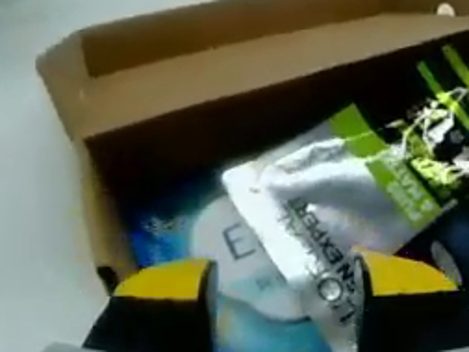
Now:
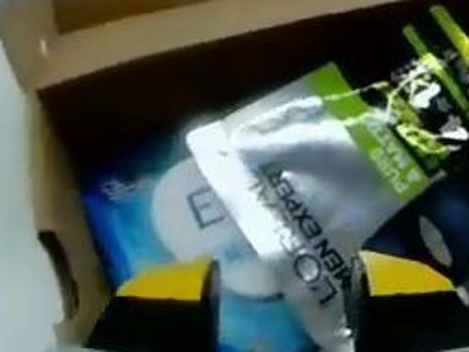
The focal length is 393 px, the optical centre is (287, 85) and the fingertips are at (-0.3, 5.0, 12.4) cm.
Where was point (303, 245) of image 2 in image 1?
[326, 269]
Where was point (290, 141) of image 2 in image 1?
[314, 178]
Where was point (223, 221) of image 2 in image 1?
[255, 253]
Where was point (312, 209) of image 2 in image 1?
[334, 238]
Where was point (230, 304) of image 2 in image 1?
[261, 326]
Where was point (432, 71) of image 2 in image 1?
[446, 106]
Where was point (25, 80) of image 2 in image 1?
[72, 129]
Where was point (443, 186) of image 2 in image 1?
[455, 213]
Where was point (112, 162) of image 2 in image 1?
[152, 200]
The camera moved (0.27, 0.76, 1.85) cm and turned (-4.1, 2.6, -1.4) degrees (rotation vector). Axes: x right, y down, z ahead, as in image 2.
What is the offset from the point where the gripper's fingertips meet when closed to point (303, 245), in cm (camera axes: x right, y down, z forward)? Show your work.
Same point in image 1: (326, 269)
Lens distortion: too large to triangulate
Depth ~ 14.9 cm
Right of the camera ~ 0.6 cm
Down from the camera ~ 6.5 cm
Offset = (right, down, depth) - fingertips = (0.6, 6.5, 14.9) - (-0.3, 5.0, 12.4) = (0.9, 1.5, 2.5) cm
Between the fingers? no
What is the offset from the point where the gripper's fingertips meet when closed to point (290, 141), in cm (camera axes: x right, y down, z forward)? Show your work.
Same point in image 1: (314, 178)
Lens distortion: small
Corrected for the turn = (314, 178) rotated by (4.1, -2.6, 1.4) degrees = (294, 149)
Parallax in y = 149 - 141 = 8 px, too small to triangulate
Depth ~ 17.4 cm
Right of the camera = (x - centre x) * depth / focal length = (290 - 287) * 17.4 / 393 = 0.1 cm
Down from the camera = (y - centre y) * depth / focal length = (141 - 85) * 17.4 / 393 = 2.5 cm
Offset = (right, down, depth) - fingertips = (0.1, 2.5, 17.4) - (-0.3, 5.0, 12.4) = (0.4, -2.5, 5.0) cm
Between the fingers? no
